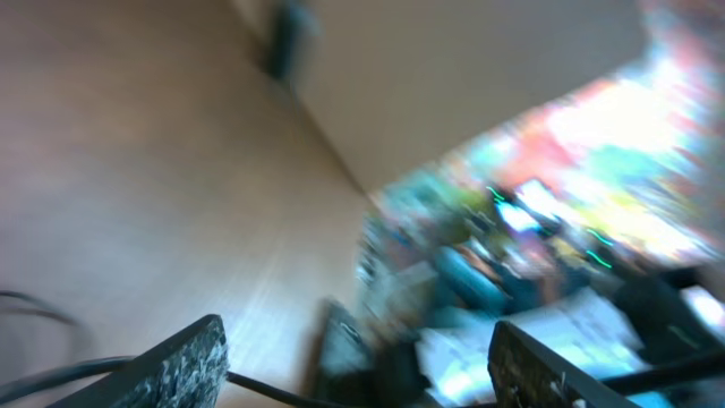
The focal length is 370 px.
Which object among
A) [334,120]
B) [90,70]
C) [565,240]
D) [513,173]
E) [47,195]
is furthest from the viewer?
[513,173]

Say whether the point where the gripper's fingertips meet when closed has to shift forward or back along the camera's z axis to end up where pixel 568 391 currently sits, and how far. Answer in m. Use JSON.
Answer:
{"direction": "back", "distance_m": 0.030}

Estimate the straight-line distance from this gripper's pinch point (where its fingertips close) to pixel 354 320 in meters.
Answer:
0.53

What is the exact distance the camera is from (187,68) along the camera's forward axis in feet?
1.70

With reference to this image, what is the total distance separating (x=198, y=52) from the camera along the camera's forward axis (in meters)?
0.56

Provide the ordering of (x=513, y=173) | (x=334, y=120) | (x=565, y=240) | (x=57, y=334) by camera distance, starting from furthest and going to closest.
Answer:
1. (x=513, y=173)
2. (x=565, y=240)
3. (x=334, y=120)
4. (x=57, y=334)

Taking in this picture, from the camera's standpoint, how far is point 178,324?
35.0 cm

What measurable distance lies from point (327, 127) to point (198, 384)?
79.0 cm

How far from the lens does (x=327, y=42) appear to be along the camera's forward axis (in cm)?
75.1

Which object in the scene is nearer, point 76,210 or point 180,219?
point 76,210

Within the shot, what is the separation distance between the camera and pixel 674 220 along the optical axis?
2448mm

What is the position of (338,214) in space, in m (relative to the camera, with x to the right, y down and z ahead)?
(-0.051, 0.020, 0.741)

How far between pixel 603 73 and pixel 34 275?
0.87 m

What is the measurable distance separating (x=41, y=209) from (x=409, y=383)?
14.27 inches

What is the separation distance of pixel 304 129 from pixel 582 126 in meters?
2.34

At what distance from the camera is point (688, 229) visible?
2.42 metres

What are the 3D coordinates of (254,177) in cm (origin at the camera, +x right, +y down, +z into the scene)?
(-16.4, -4.1, 55.2)

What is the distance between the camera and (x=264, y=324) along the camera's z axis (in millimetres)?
448

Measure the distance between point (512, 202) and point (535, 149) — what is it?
1.327ft

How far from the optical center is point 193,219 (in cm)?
41.9

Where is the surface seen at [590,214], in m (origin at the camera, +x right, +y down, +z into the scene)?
(1.606, 0.069, 2.579)

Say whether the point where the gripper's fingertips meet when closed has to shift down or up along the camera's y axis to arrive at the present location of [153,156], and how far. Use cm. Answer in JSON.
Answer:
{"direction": "up", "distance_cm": 8.7}

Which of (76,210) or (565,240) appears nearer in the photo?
(76,210)

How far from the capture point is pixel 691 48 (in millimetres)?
2129

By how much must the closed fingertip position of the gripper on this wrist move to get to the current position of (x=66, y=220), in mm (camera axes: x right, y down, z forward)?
(-246, -21, 207)

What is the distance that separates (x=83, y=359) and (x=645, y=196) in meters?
3.04

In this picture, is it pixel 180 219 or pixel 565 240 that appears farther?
pixel 565 240
